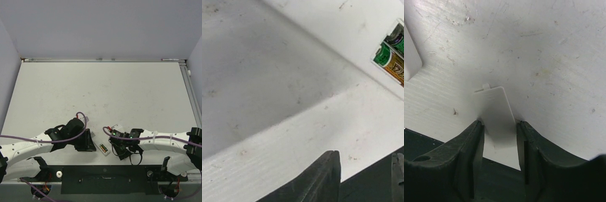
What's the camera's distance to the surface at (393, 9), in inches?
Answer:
5.8
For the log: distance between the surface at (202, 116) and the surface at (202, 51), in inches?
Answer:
1.1
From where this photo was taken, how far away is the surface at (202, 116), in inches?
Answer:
6.1
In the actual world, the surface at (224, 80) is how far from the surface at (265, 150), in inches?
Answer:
1.8
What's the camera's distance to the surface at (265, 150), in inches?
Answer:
7.0
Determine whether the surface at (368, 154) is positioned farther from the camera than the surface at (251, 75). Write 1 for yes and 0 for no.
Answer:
1
